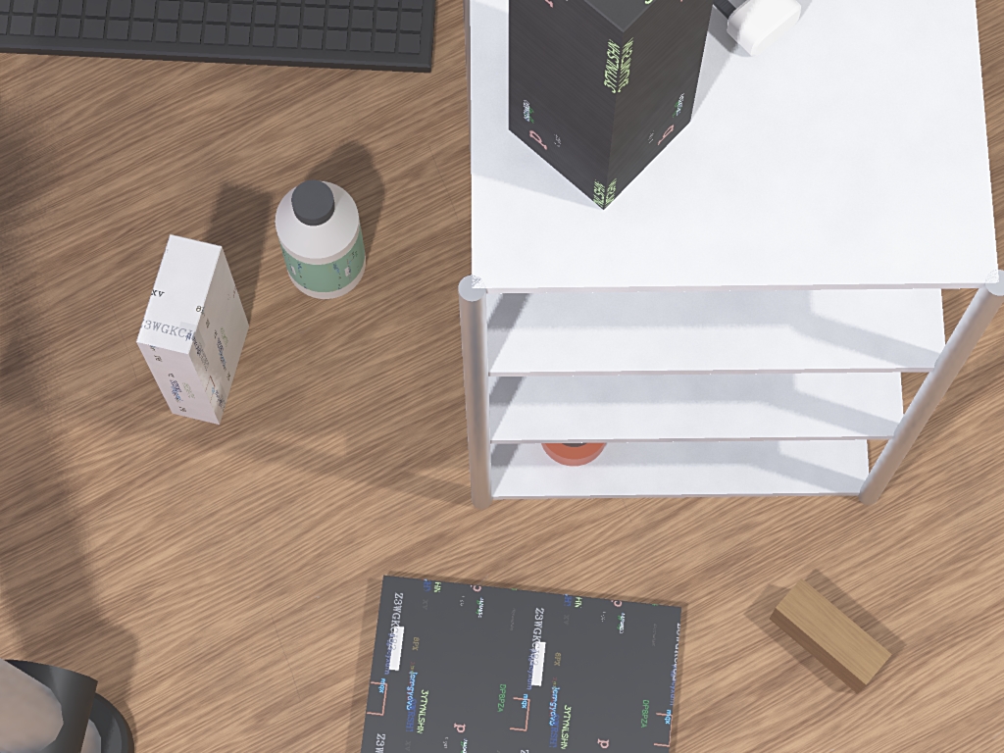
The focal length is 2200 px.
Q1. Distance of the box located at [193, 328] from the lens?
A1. It's 5 feet away.

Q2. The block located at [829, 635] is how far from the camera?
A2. About 5 feet.

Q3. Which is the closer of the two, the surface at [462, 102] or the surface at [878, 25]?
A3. The surface at [878, 25] is in front.

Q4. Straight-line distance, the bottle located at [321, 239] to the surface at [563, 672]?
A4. I'd say 1 foot.

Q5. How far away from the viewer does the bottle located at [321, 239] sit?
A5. I'd say 5 feet.

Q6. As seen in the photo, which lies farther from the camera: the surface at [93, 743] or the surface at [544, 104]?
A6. The surface at [93, 743] is more distant.

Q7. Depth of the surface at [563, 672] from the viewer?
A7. Looks like 5 feet.

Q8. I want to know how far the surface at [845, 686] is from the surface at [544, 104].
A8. About 2 feet apart.

